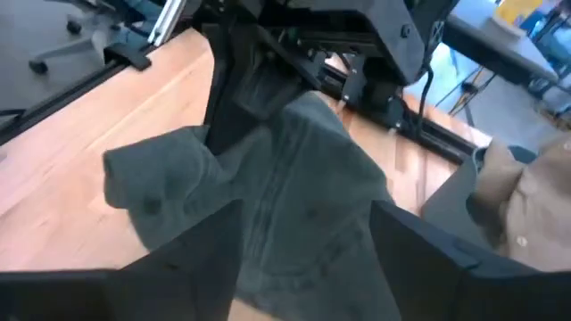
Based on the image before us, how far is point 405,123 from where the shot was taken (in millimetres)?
548

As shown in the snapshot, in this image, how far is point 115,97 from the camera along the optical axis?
369mm

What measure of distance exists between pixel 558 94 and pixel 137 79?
198.84 inches

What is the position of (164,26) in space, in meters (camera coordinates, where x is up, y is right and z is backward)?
(0.220, -0.192, -0.465)

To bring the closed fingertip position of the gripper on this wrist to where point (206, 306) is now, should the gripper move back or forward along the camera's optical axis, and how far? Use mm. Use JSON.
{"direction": "back", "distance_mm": 43}

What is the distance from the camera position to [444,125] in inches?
24.69

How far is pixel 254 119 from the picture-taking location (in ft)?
0.601

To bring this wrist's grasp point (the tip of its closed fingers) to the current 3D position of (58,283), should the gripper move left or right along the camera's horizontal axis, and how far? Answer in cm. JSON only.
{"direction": "left", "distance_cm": 3.8}

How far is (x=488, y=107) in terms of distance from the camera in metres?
3.040

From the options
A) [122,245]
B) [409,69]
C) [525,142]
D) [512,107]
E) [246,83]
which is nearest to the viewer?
[409,69]

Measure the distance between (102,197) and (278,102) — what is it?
22.0 cm

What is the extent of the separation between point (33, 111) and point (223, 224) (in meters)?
0.359

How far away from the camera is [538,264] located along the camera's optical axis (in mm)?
278

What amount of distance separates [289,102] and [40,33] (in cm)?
192.3

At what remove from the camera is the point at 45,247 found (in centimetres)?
24.7

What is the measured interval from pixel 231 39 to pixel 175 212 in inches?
4.18

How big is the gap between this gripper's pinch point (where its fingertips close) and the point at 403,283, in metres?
0.039

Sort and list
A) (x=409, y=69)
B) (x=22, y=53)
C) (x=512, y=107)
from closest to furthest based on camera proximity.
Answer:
1. (x=409, y=69)
2. (x=22, y=53)
3. (x=512, y=107)

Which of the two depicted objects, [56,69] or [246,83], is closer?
[246,83]

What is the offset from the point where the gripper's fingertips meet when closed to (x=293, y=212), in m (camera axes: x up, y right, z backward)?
(-0.015, -0.003, -0.083)

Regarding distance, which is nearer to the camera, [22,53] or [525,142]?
[22,53]

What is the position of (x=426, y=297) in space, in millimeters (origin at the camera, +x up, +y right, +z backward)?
(-34, 36, -73)

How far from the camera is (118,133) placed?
339 mm

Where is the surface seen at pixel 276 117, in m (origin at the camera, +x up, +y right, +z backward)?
(0.029, -0.005, -0.187)

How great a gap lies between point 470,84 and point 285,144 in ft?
3.911

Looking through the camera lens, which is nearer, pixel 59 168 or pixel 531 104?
pixel 59 168

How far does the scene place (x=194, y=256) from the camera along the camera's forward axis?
0.207 ft
